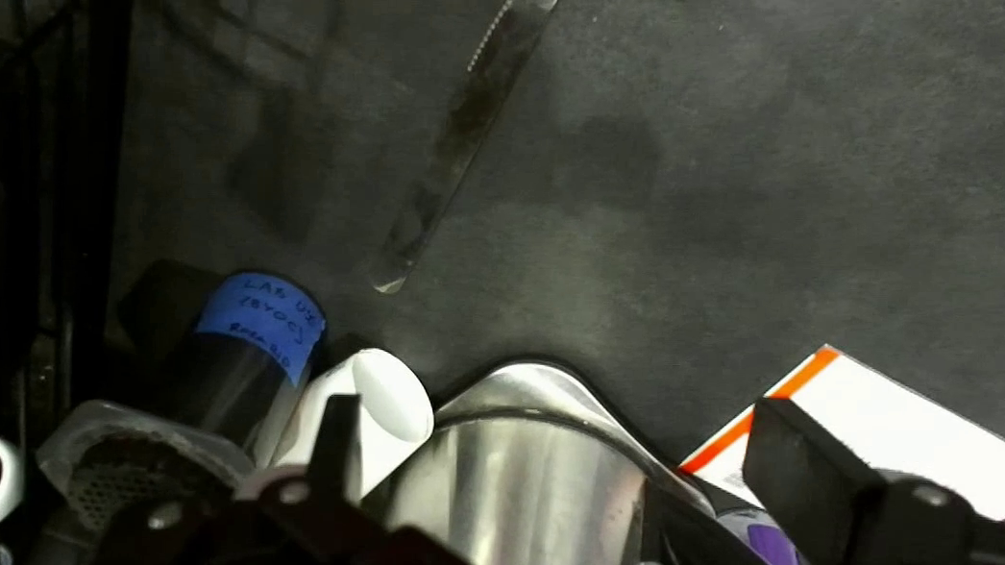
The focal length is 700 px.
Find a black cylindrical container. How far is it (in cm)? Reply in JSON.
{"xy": [236, 368], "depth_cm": 29.8}
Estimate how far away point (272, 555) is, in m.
0.108
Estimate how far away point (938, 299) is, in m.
0.287
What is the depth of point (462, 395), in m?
0.361
